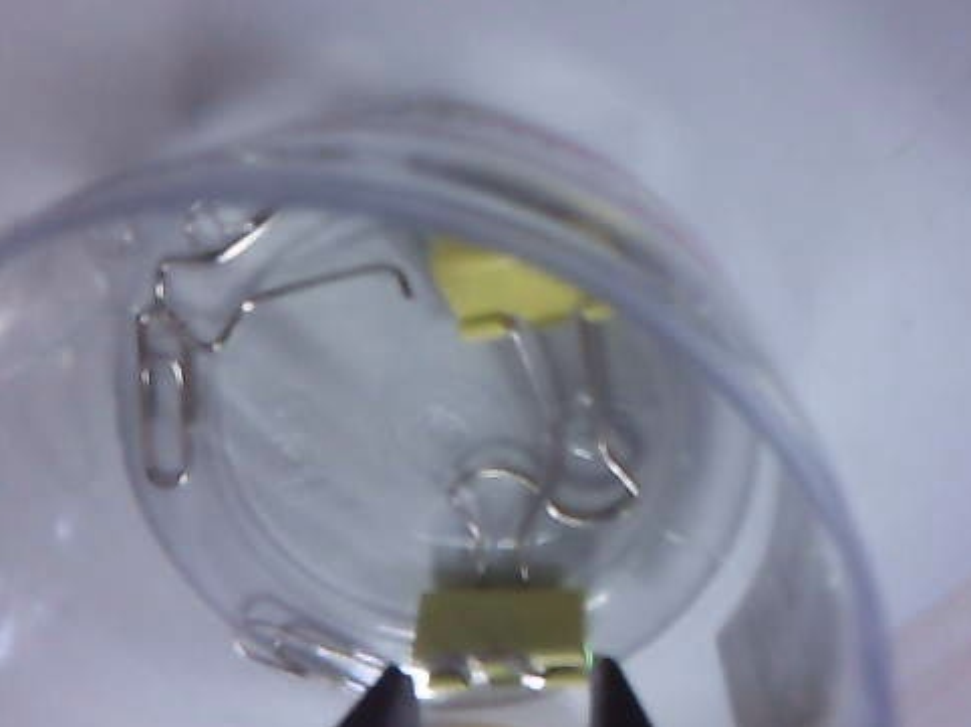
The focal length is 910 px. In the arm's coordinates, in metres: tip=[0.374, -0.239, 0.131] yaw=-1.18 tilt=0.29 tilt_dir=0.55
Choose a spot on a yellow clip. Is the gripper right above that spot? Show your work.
Yellow clip: at (502, 637)
Spot straight below the gripper: (551, 497)
Error right in the image ≈ -0.006 m
Error up in the image ≈ -0.020 m
Image right, in the arm's axes = (cos(yaw), sin(yaw)) = (cos(-1.18), sin(-1.18)) = (0.381, -0.925)
Image up, in the arm's axes = (-sin(yaw), cos(yaw)) = (0.925, 0.381)
Move = error right × image right + error up × image up = -0.006 × (0.381, -0.925) + (-0.020) × (0.925, 0.381) = (-0.021, -0.002) m
Goal = tip + move = (0.374, -0.239) + (-0.021, -0.002) = (0.353, -0.241) m
Length of the move = √((-0.021)² + (-0.002)²) = 0.021 m
Lined up (within 0.02 m)? 0.021 ≥ 0.02, so no
